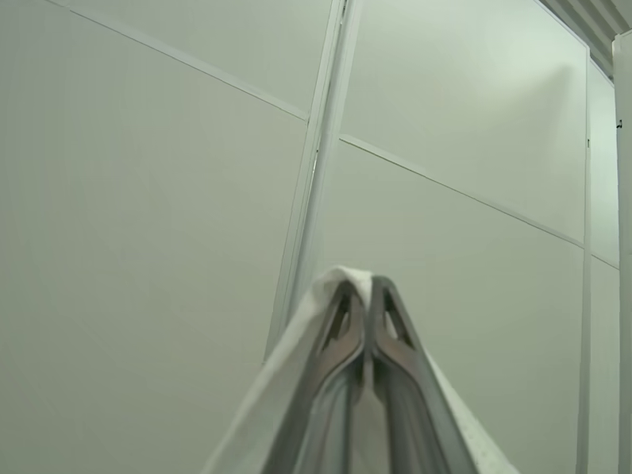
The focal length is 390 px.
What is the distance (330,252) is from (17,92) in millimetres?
523

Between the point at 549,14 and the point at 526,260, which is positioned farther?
the point at 549,14

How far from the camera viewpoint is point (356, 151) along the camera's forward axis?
0.814m

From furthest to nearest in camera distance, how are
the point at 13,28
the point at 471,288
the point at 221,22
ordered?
1. the point at 471,288
2. the point at 221,22
3. the point at 13,28

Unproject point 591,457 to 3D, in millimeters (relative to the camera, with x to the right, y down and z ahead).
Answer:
(817, 660, 1006)

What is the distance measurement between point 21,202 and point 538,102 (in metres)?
1.240

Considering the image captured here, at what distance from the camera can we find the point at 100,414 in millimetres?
577

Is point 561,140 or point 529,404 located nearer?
point 529,404

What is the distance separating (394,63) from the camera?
879 millimetres

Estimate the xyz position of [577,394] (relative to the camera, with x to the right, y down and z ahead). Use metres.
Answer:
(0.778, 0.471, 1.036)

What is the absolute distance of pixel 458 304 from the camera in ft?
2.891

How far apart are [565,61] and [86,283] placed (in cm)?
141.0

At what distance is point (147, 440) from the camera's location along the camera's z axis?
0.594 metres

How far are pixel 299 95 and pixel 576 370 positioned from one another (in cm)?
108.4

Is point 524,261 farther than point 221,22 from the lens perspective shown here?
Yes

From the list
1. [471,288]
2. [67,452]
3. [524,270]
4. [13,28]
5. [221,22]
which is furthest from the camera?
[524,270]

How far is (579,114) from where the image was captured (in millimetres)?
1171

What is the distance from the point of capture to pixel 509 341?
940 millimetres

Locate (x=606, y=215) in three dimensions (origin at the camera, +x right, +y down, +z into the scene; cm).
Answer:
(93.6, -7.3, 113.9)

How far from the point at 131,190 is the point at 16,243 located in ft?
0.525

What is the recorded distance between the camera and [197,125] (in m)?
0.705

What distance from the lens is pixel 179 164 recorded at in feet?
2.239

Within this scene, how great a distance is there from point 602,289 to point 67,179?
1.355m
